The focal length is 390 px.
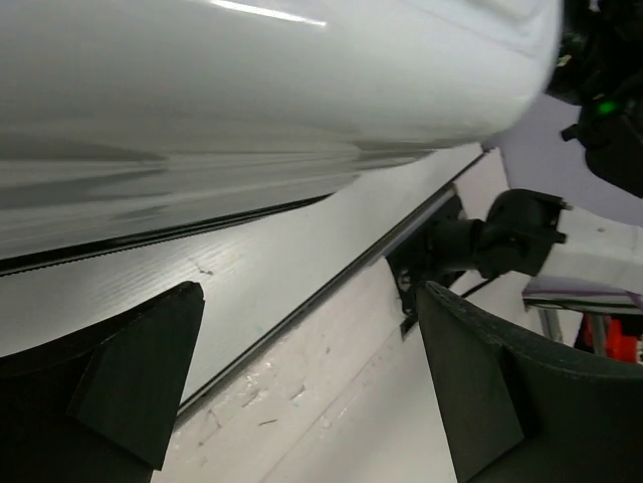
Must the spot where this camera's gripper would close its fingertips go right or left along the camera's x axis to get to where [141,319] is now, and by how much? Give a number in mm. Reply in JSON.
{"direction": "left", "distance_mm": 43}

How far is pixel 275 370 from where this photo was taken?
0.328 metres

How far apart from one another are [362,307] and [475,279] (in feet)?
0.914

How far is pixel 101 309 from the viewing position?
0.779 feet

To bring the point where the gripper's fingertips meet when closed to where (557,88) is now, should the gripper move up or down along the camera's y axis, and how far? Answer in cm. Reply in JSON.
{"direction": "up", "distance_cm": 12.8}

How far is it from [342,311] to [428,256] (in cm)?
16.0

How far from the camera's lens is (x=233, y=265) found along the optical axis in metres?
0.305

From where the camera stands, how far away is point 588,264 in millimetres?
383

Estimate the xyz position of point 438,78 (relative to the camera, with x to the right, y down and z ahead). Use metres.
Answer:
(0.027, -0.039, 0.091)

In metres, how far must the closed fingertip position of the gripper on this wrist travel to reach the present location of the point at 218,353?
0.173

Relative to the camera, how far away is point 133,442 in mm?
97

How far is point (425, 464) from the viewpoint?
0.491m

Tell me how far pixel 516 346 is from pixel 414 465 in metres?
0.463

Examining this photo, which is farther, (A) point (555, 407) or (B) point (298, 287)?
(B) point (298, 287)

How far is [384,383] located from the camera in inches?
17.25

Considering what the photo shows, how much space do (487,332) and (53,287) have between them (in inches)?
9.05

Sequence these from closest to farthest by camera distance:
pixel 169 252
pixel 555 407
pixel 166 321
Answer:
pixel 555 407 < pixel 166 321 < pixel 169 252

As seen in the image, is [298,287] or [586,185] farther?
[586,185]

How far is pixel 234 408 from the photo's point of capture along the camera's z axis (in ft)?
0.978

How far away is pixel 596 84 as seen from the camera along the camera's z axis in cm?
26.9

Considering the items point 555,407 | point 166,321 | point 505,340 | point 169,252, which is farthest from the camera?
point 169,252

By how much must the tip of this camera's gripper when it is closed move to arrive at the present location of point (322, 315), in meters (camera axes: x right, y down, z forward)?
(0.004, 0.048, 0.220)

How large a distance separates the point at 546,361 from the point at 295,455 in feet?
1.050

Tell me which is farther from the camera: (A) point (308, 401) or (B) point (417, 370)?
(B) point (417, 370)

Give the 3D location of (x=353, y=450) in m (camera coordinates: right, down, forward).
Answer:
(0.029, 0.206, 0.397)

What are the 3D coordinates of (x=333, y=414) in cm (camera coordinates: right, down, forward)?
(0.8, 16.1, 37.8)

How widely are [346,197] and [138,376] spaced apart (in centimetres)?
32.1
